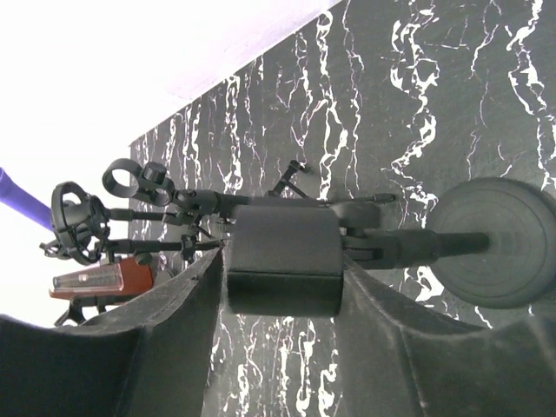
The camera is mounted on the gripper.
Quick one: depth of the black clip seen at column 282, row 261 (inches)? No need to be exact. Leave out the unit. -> 5
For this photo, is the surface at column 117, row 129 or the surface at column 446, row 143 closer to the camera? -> surface at column 446, row 143
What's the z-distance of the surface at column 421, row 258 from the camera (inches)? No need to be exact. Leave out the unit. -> 9
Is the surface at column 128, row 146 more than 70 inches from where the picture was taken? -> nope
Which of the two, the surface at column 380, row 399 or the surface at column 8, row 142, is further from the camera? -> surface at column 8, row 142
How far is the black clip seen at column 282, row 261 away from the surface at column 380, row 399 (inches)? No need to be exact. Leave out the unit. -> 2
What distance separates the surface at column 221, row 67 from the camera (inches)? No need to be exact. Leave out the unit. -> 24
